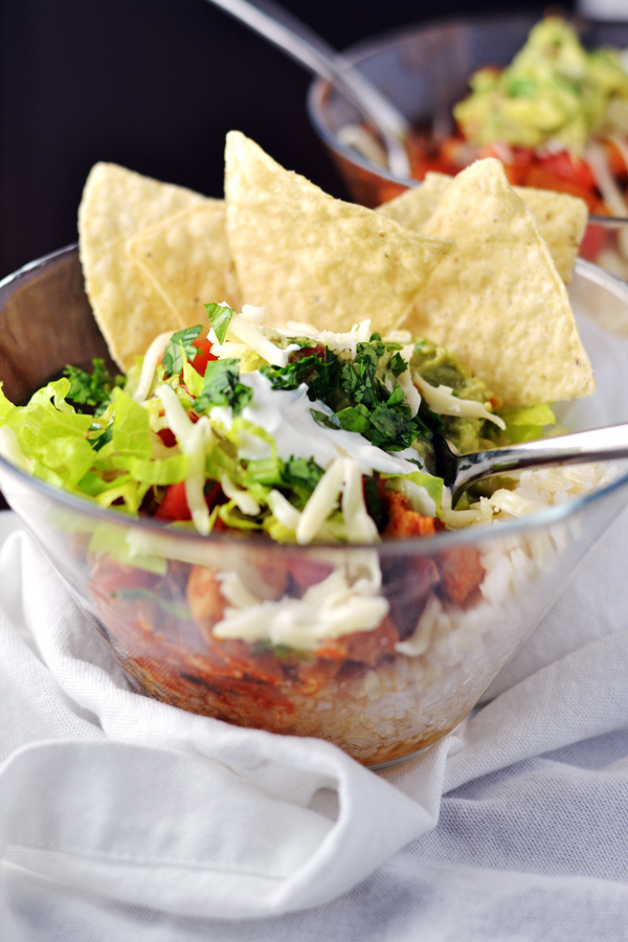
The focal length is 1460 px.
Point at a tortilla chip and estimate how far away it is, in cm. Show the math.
Pixel: (500, 294)
Edges: (456, 177), (542, 401)
Span in pixels = sqrt((542 - 456)^2 + (401 - 177)^2) = 240 px
Physical span ≈ 6.0 cm
Distance = focal length * physical span / span in pixels = 1460 * 6.0 / 240 = 36.5 cm
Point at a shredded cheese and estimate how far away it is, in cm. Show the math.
Pixel: (453, 403)
Edges: (412, 380), (505, 425)
Span in pixels = sqrt((505 - 412)^2 + (425 - 380)^2) = 103 px
Physical span ≈ 2.4 cm
Distance = focal length * physical span / span in pixels = 1460 * 2.4 / 103 = 34.0 cm
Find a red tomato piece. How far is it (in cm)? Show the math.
Pixel: (180, 501)
Edges: (157, 510), (221, 491)
Span in pixels = sqrt((221 - 157)^2 + (510 - 491)^2) = 67 px
Physical span ≈ 1.3 cm
Distance = focal length * physical span / span in pixels = 1460 * 1.3 / 67 = 28.3 cm
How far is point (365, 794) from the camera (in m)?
0.288
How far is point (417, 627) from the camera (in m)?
0.286
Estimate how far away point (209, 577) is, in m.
0.277
